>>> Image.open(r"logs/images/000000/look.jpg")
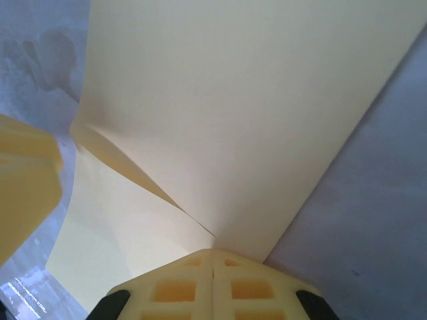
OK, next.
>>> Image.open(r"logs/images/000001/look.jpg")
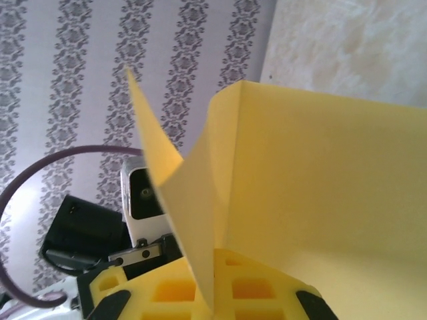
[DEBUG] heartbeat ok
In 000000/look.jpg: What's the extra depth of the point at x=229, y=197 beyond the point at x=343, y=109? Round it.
about 2 centimeters
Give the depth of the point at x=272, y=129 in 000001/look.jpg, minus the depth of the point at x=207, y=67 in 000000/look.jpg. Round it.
10 centimeters
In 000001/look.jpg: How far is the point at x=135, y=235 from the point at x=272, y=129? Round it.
about 12 centimeters
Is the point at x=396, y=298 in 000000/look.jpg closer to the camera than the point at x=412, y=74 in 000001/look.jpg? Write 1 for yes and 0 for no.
1
